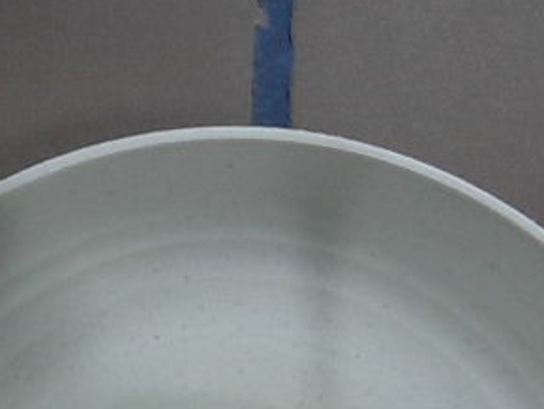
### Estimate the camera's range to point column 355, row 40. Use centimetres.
The camera is 21.6 centimetres from point column 355, row 40.

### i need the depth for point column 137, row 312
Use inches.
7.4 inches or so.

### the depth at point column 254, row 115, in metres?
I'd say 0.208 metres.

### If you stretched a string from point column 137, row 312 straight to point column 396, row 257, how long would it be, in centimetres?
That's roughly 5.7 centimetres.

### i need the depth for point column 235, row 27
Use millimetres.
The camera is 213 millimetres from point column 235, row 27.

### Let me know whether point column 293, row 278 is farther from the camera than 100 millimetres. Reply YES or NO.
YES

